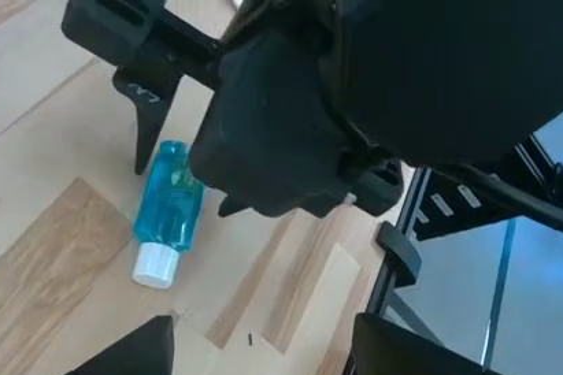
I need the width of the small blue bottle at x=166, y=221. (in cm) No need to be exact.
3 cm
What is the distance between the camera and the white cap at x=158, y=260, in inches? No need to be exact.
10 in
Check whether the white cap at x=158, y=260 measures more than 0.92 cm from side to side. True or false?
true
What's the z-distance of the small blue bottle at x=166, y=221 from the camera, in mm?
250 mm
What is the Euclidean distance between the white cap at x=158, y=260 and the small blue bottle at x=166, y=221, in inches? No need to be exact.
1 in
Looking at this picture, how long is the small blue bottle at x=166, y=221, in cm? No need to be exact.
9 cm
